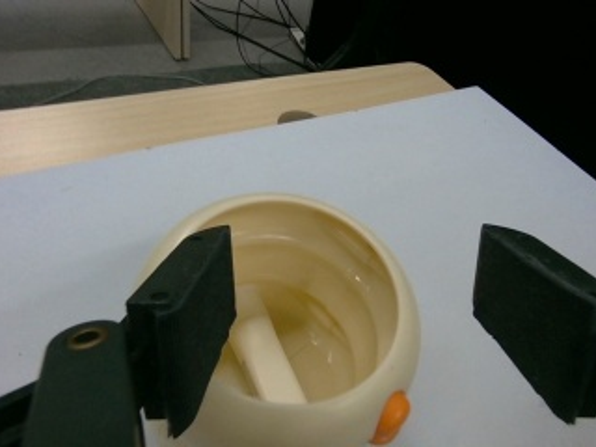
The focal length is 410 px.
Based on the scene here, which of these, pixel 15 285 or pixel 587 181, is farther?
pixel 587 181

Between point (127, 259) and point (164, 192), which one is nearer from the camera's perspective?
point (127, 259)

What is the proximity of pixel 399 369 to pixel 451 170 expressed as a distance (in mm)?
286

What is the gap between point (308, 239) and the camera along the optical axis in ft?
0.589

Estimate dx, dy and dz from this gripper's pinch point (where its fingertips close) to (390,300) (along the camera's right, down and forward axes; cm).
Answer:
(1.8, 2.2, 3.8)

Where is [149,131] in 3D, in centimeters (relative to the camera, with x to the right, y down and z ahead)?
(-12.9, -8.1, 36.2)

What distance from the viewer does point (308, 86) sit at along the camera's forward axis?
18.31 inches

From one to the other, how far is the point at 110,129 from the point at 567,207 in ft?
1.379

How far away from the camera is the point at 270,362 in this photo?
0.590 ft

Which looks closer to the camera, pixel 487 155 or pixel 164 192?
pixel 164 192

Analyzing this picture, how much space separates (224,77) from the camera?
5.422 ft

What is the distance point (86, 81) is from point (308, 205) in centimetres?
159.5

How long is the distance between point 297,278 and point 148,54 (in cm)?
172.7

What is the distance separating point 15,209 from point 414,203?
28.2cm

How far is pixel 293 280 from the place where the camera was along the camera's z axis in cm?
19.7

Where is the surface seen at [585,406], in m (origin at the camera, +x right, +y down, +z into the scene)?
(0.052, 0.033, 0.069)

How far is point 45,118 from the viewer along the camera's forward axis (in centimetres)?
34.7

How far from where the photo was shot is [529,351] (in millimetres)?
81

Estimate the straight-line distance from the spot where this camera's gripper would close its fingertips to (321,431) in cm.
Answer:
5.5

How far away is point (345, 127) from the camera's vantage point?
15.24 inches

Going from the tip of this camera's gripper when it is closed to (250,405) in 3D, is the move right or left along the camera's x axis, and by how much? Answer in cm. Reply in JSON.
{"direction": "left", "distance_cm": 3.0}

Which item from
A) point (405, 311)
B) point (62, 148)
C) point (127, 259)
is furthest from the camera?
point (62, 148)

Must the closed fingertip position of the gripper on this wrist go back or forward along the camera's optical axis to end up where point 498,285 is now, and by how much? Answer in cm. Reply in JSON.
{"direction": "back", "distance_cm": 2.2}

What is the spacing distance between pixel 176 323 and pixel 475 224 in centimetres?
31.4

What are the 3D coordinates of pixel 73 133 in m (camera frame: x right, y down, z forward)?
(-0.183, -0.074, 0.342)

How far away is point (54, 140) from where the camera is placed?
13.09 inches

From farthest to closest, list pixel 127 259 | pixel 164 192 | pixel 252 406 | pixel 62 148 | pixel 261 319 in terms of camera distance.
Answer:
pixel 62 148
pixel 164 192
pixel 127 259
pixel 261 319
pixel 252 406
